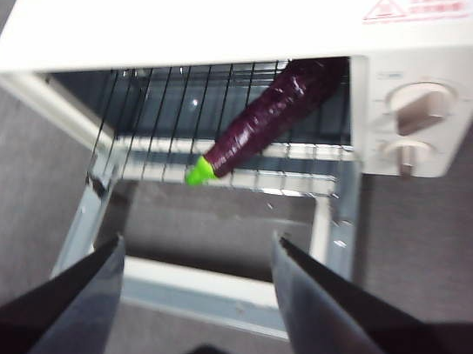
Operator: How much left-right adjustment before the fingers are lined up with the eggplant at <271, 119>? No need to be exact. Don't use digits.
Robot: Fifty-nine millimetres right
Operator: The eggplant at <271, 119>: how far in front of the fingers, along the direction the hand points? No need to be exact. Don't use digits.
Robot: Two hundred three millimetres
